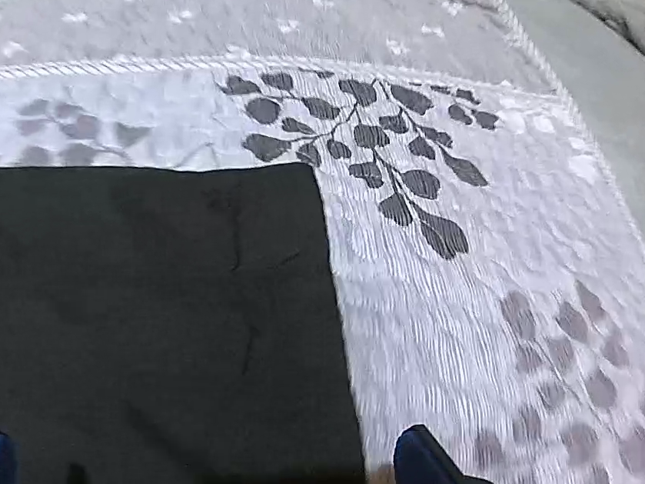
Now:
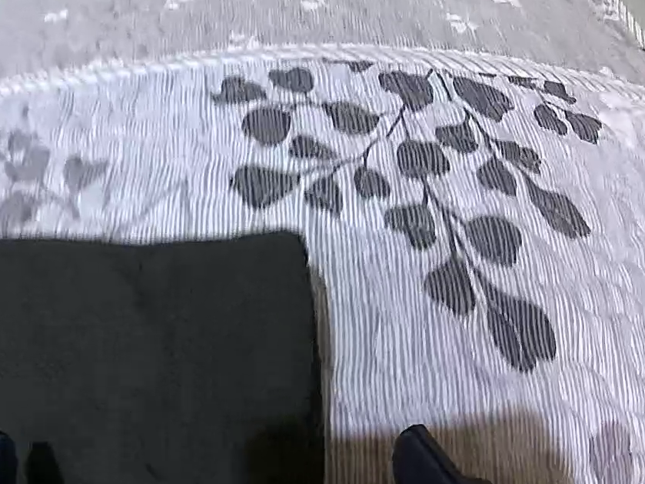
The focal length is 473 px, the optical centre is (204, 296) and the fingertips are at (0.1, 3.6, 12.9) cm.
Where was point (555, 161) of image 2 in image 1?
[462, 141]
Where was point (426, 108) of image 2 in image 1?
[372, 104]
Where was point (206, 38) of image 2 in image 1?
[208, 47]
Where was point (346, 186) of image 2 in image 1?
[322, 150]
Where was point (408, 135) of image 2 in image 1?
[360, 121]
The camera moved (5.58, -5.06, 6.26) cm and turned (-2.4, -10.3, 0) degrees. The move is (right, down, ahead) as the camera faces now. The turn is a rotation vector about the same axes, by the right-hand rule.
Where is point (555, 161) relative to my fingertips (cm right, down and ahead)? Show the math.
Same point in image 1: (462, 141)
Lens distortion: too large to triangulate
Depth ≈ 15.6 cm
Right of the camera ≈ 15.1 cm
Down from the camera ≈ -5.8 cm
From the fingertips = (right, down, depth) - fingertips = (15.1, -5.8, 15.6) - (0.1, 3.6, 12.9) = (15.0, -9.4, 2.7) cm
Between the fingers? no
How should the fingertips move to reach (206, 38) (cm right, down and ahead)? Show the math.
Same point in image 1: (208, 47)
Lens distortion: large, but it has little effect on this depth
Corrected for the turn = (208, 47) rotated by (2.4, 10.3, 0) degrees = (295, 16)
Disparity in x = 295 - 206 = 89 px
Pixels from centre = 295 - 204 = 91 px
Depth = (focal length × move right - pixels from centre × move ahead) / disparity = (473 × 5.58 - 91 × 6.26) / 89 = (2639.34 - 569.66) / 89 = 2069.68 / 89 = 23.3 cm
Right of the camera ≈ 0.1 cm
Down from the camera ≈ -14.2 cm
From the fingertips = (right, down, depth) - fingertips = (0.1, -14.2, 23.3) - (0.1, 3.6, 12.9) = (0.0, -17.8, 10.4) cm
Between the fingers? no
